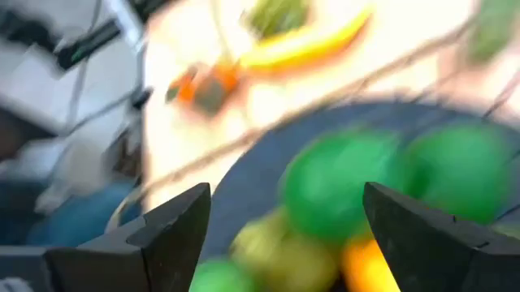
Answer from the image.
<question>Is the green bumpy fruit @ <456, 171> leftwards compared to the claw? (yes/no)</question>
<answer>no</answer>
<question>What advance is still needed to bring the fingertips level with the green bumpy fruit @ <456, 171> in metres?</question>
<answer>0.046 m forward.</answer>
